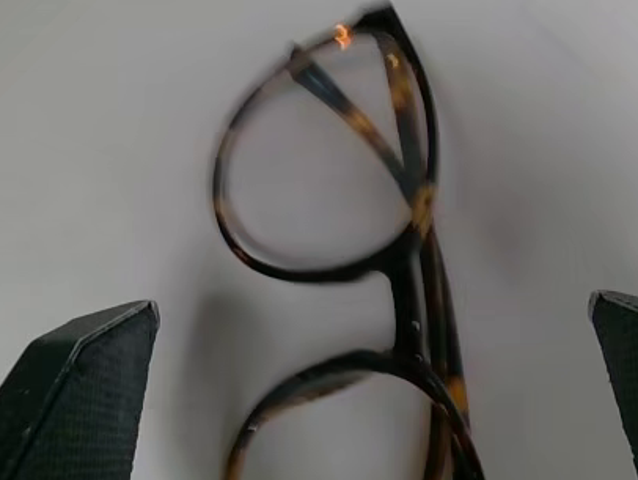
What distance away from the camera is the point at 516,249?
0.133 metres

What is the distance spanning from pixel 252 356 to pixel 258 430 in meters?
0.014

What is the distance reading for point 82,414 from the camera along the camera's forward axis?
0.231 ft

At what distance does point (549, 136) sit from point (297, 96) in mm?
58

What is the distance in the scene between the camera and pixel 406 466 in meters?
0.117

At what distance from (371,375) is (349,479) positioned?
2.0 cm

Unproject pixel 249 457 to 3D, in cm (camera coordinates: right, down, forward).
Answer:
(-1.3, 4.1, 11.5)

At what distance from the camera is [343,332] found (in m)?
0.125

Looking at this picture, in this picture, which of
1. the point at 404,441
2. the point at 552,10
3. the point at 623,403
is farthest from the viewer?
the point at 552,10

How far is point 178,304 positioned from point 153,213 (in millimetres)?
21

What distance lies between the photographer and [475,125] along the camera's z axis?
143 mm

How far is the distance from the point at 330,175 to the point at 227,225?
0.025 metres

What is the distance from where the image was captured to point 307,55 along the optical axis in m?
0.145

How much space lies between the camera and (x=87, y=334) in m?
0.075

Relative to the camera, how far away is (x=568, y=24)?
0.155 m

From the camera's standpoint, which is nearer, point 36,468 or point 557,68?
point 36,468

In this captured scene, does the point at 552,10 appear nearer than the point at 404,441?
No

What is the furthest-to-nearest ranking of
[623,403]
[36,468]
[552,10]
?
[552,10] > [623,403] > [36,468]

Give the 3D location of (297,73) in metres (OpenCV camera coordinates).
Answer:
(-0.005, -0.038, 0.144)

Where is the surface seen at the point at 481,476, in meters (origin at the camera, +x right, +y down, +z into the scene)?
(0.030, 0.044, 0.115)

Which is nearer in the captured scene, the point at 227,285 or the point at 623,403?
the point at 623,403

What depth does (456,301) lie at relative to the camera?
0.421ft

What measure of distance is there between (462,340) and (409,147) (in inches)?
1.74
